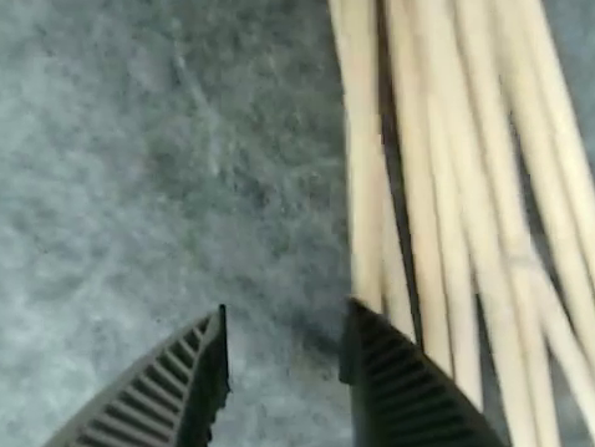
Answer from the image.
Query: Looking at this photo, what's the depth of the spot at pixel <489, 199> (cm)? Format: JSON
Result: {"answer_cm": 12.0}
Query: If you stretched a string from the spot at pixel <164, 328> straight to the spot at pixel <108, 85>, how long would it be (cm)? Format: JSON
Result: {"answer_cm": 5.5}
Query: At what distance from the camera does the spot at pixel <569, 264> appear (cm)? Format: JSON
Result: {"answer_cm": 12.4}
